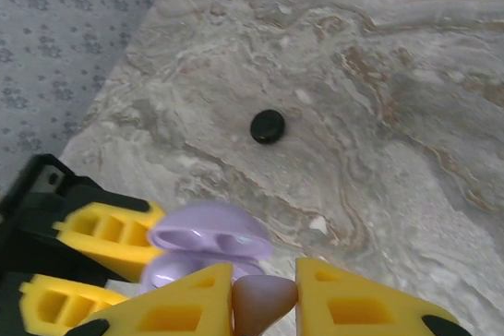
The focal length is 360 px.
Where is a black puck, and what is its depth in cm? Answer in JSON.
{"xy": [269, 126], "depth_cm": 47.8}
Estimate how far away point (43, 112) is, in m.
0.705
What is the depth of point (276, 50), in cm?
55.8
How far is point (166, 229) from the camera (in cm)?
13.3
